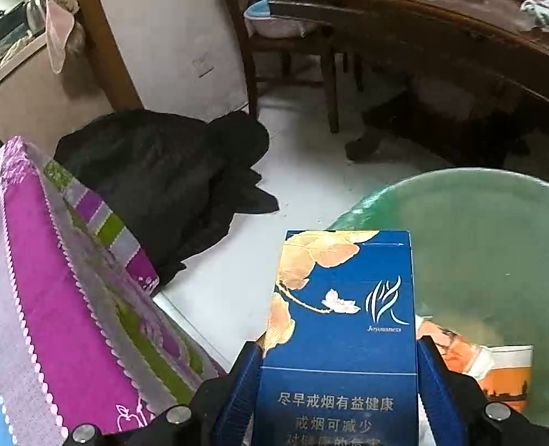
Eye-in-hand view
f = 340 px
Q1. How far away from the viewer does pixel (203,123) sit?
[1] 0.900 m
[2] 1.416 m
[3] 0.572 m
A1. [2]

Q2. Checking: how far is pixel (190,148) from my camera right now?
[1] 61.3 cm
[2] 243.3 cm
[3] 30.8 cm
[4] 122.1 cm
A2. [4]

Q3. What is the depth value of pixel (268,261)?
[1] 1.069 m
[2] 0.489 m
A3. [1]

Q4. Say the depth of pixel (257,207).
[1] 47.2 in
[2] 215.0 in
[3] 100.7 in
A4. [1]

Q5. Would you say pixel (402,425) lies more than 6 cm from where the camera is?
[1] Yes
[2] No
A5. [1]

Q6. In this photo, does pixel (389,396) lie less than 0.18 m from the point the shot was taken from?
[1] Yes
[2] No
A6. [1]

